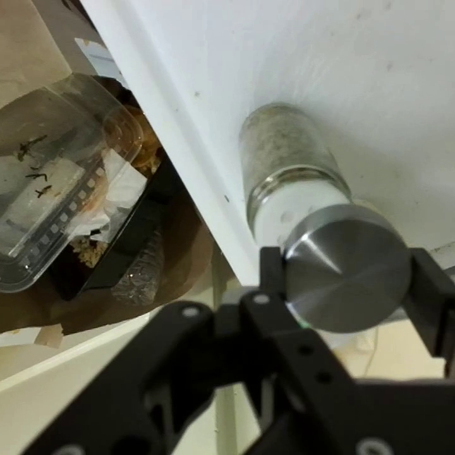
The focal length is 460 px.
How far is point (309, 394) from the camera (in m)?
0.083
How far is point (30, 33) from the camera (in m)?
0.380
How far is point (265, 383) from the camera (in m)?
0.104
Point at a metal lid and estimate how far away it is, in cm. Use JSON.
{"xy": [346, 253], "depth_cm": 14.9}
